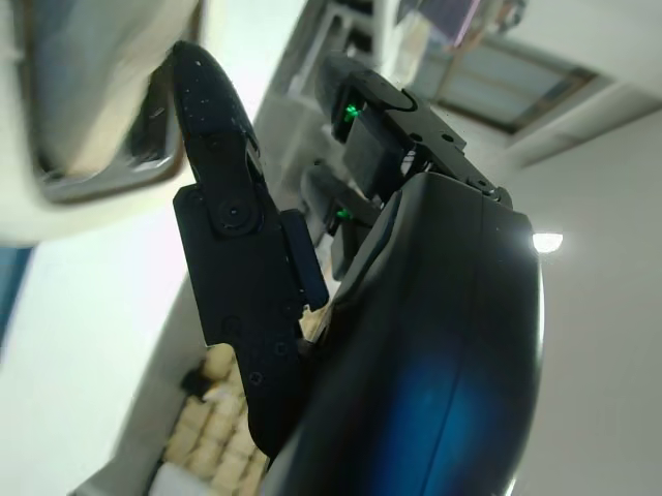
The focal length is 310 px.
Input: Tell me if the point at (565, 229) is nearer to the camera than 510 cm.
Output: Yes
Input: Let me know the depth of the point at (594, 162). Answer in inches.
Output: 119.3 in
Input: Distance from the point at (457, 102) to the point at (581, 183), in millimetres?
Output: 1912 mm
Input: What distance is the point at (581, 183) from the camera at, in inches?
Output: 121.3 in
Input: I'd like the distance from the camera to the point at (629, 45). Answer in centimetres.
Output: 208.5 cm
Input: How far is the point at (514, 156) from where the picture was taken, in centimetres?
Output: 426.2 cm
